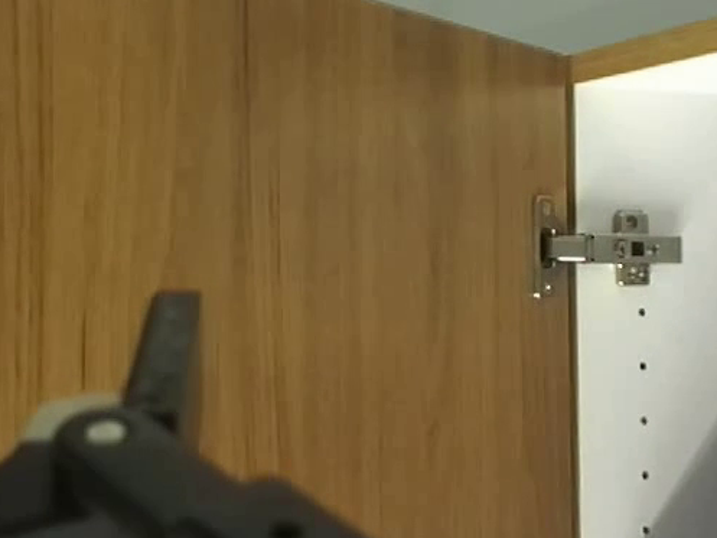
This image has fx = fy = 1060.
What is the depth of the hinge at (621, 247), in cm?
54.4
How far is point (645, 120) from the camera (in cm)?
55.2
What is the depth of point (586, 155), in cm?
58.2
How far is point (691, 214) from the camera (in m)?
0.53
